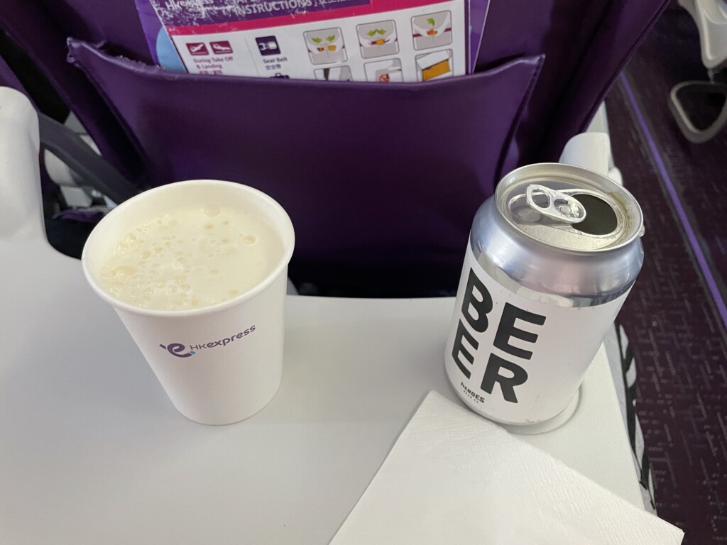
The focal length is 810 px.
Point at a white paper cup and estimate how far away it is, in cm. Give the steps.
Pixel: (214, 335)
Edges: (164, 186), (241, 418)
Span in the image = √((241 − 164)² + (418 − 186)²) = 244 px
Real span ≈ 10.0 cm
Depth = focal length × real span ÷ span in the image = 810 × 10.0 ÷ 244 = 33.2 cm
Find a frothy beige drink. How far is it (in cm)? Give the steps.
Pixel: (191, 259)
Edges: (99, 276), (280, 241)
Span in the image = √((280 − 99)² + (276 − 241)²) = 184 px
Real span ≈ 7.5 cm
Depth = focal length × real span ÷ span in the image = 810 × 7.5 ÷ 184 = 33.0 cm
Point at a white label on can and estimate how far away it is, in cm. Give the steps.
Pixel: (520, 349)
Edges: (450, 334), (589, 362)
Span in the image = √((589 − 450)² + (362 − 334)²) = 142 px
Real span ≈ 5.8 cm
Depth = focal length × real span ÷ span in the image = 810 × 5.8 ÷ 142 = 33.1 cm
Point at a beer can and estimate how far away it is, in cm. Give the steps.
Pixel: (541, 290)
Edges: (490, 419), (586, 170)
Span in the image = √((586 − 490)² + (419 − 170)²) = 267 px
Real span ≈ 10.2 cm
Depth = focal length × real span ÷ span in the image = 810 × 10.2 ÷ 267 = 30.9 cm
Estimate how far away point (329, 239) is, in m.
0.45
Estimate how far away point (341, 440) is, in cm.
35.8
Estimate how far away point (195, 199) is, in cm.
35.2
